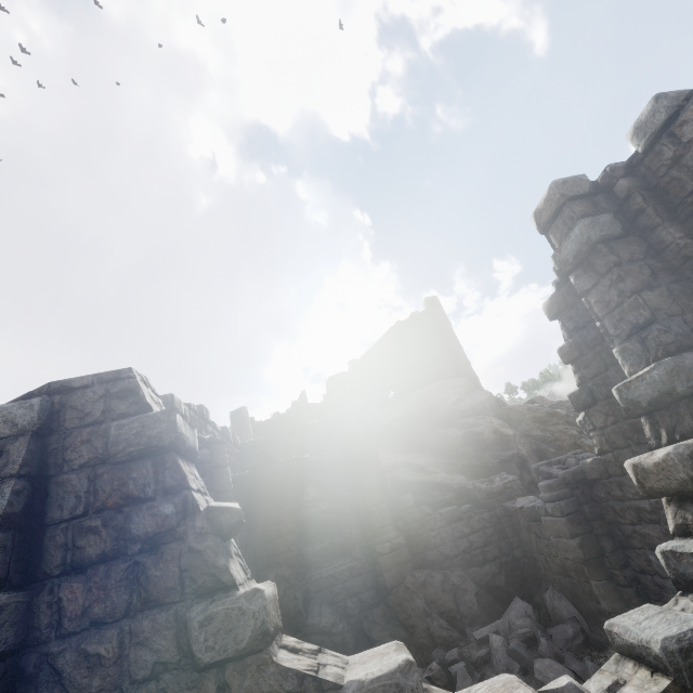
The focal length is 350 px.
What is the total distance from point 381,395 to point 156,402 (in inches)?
987

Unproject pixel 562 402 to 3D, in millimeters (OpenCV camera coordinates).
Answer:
(16239, 4192, 26047)

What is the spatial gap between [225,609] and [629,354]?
596 centimetres

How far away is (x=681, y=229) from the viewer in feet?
16.5

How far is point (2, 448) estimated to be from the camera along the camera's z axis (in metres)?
3.57

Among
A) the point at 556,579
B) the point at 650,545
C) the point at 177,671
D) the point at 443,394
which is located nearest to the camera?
the point at 177,671

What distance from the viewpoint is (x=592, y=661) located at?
7.92m

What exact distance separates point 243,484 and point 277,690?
24.8 feet

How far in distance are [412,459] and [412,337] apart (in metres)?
15.9

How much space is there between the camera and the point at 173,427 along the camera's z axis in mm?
3844

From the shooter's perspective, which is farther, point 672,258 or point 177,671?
point 672,258

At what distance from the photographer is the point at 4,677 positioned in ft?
9.23

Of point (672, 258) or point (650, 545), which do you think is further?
point (650, 545)

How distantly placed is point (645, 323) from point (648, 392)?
38.5 inches

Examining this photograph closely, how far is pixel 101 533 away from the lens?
3.38 meters

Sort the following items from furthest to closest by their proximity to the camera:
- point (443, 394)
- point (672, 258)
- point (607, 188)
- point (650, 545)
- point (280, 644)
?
1. point (443, 394)
2. point (650, 545)
3. point (607, 188)
4. point (672, 258)
5. point (280, 644)

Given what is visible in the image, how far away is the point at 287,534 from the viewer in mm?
12156

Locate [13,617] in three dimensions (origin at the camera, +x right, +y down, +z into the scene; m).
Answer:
(-2.81, 2.29, 2.92)

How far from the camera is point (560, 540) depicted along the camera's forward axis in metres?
8.28

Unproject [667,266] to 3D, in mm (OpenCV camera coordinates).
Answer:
(4712, -1168, 5086)

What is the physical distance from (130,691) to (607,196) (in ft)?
28.2

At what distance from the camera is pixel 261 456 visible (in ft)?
30.2

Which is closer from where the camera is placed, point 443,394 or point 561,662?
point 561,662
